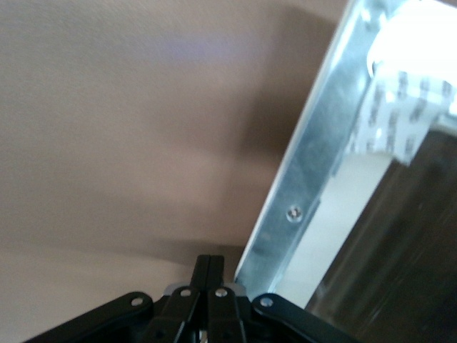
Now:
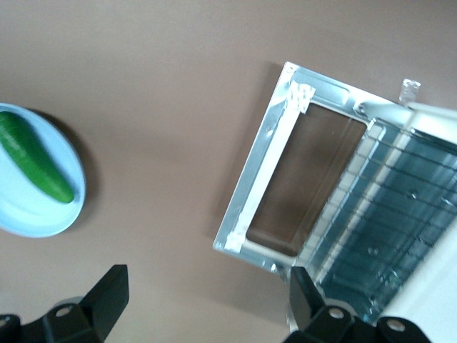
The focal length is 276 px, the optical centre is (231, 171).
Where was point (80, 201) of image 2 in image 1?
out of view
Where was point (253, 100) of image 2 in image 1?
[239, 116]
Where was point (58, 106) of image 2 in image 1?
out of view
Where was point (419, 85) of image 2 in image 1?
out of view
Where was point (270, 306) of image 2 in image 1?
out of view
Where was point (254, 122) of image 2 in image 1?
[244, 173]
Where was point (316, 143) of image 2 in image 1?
[398, 214]
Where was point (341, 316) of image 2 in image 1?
on the gripper
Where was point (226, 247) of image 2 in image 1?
out of view
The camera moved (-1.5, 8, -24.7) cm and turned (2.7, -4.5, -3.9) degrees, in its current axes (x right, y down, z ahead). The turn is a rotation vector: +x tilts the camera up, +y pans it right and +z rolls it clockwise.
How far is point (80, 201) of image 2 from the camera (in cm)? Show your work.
In image 1: out of view, so can't triangulate
Depth ≈ 45.1 cm
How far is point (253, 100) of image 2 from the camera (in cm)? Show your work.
In image 1: (239, 116)
Lens distortion: small
With the camera's turn undone = (239, 116) rotated by (-2.7, 4.5, 3.9) degrees = (264, 131)
Shift in y = 131 − 100 = 31 px
Pixels from centre = 131 − 171 = -40 px
Depth = (focal length × move down − pixels from centre × move ahead) ÷ shift = (276 × 8 − (-40) × (-24.7)) ÷ 31 = (2208 − 988) ÷ 31 = 1220 ÷ 31 = 39.4 cm
